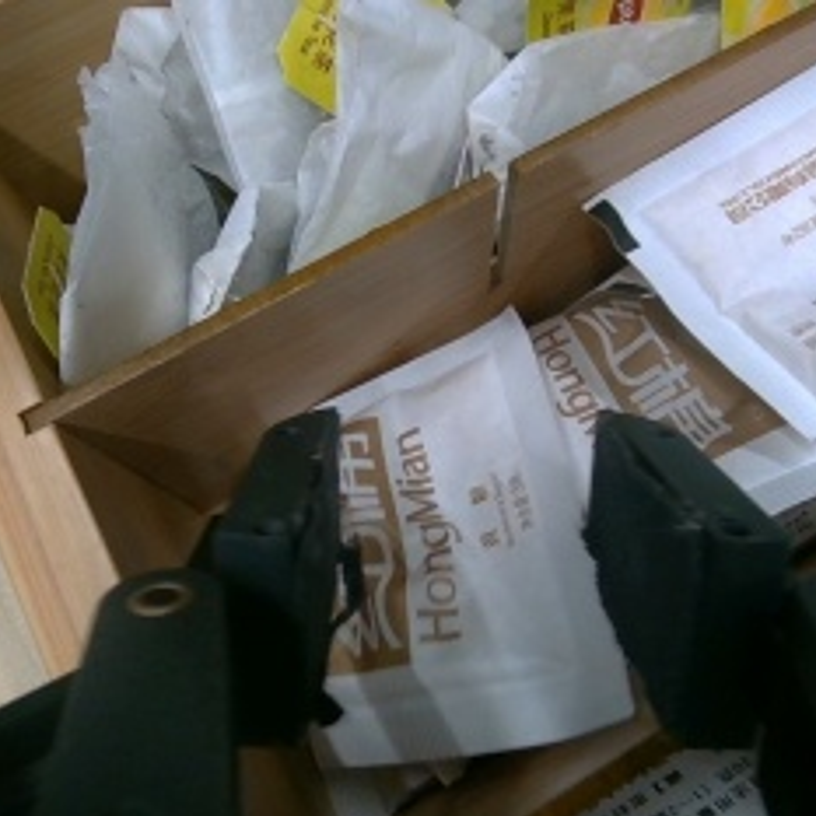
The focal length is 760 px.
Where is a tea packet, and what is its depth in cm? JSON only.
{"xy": [478, 663], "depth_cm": 10.7}
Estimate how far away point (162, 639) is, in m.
0.061
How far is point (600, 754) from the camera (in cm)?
8.3
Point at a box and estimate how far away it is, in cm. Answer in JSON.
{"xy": [106, 460], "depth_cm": 11.2}
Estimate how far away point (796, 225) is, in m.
0.116
